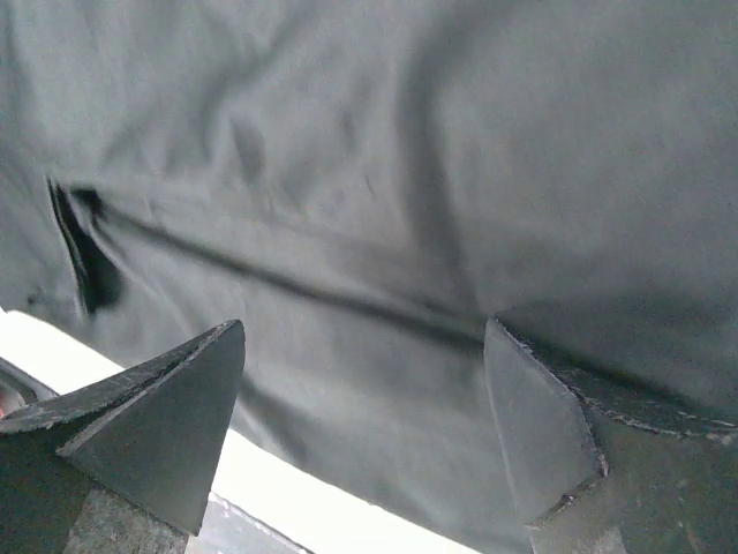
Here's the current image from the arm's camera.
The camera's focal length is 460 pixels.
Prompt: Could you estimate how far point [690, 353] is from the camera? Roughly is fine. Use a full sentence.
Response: Measured from the camera, point [690, 353] is 5 inches away.

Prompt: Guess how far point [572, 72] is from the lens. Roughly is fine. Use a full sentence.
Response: Measured from the camera, point [572, 72] is 5 inches away.

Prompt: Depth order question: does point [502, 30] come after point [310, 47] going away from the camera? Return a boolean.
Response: false

